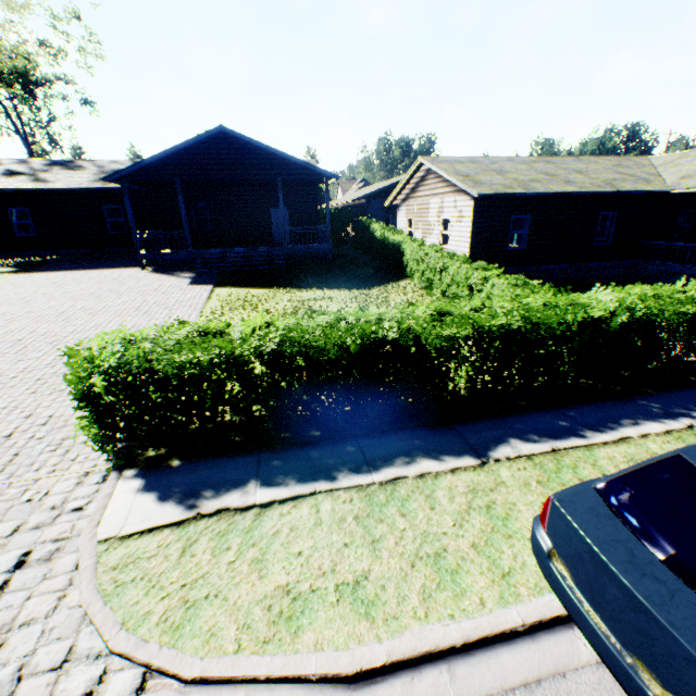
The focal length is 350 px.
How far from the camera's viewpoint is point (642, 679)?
8.01 ft

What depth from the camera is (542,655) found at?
3127 millimetres

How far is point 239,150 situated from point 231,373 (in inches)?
633

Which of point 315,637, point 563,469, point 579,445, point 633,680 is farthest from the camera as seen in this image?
point 579,445

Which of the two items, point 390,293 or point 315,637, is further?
point 390,293

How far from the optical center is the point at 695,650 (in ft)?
7.08

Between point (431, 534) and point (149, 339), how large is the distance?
5148 millimetres

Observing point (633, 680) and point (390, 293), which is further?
point (390, 293)

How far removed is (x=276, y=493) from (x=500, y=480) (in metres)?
3.21

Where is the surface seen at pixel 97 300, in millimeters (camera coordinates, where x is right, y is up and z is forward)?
(-9904, 1869, 13750)

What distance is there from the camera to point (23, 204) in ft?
66.7

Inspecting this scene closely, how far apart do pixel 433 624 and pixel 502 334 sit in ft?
14.9

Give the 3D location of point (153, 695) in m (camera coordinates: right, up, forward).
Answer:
(-1.62, -2.90, 2.91)

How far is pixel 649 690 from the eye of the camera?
2.39 meters

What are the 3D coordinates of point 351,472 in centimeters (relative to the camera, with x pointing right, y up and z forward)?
(6, -188, 526)

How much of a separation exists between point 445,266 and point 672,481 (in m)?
11.7

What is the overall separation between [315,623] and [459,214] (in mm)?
17636

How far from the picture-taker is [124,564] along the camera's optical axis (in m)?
3.93

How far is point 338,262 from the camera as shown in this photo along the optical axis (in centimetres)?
2027

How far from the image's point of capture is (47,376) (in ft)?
27.4

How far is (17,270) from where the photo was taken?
18984mm

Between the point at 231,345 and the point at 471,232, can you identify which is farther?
the point at 471,232

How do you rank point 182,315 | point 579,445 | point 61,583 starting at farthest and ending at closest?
1. point 182,315
2. point 579,445
3. point 61,583
